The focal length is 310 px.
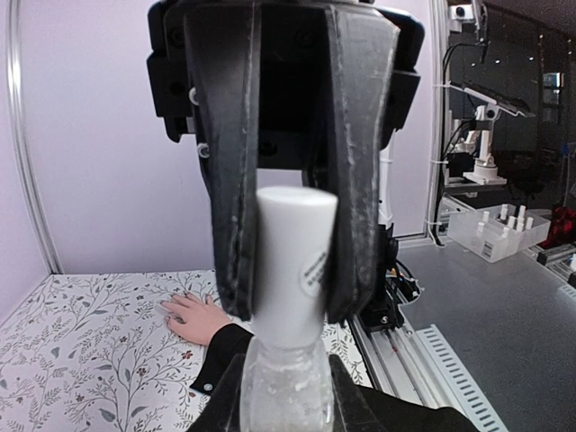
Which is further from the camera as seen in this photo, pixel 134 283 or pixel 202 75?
pixel 134 283

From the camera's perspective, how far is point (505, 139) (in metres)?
3.290

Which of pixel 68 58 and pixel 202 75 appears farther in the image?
pixel 68 58

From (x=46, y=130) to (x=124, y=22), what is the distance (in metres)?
0.321

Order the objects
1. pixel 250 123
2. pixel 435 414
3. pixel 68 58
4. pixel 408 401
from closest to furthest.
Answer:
pixel 250 123
pixel 435 414
pixel 408 401
pixel 68 58

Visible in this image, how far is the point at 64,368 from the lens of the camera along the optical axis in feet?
1.172

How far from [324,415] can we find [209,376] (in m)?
0.373

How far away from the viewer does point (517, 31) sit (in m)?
2.602

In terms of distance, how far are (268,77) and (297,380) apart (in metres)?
0.089

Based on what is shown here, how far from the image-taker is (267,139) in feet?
0.373

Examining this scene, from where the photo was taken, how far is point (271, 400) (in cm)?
6.3

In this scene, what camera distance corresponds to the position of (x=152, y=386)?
352 mm

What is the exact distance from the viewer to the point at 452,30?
1.826 ft

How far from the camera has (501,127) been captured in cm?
326.7

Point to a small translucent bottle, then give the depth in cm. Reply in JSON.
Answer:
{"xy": [283, 396], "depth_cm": 6.3}

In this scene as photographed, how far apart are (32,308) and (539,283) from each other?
1.096m

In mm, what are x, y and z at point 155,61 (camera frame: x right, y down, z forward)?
(-45, -52, 92)

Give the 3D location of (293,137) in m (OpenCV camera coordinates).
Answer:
(0.003, -0.028, 0.113)
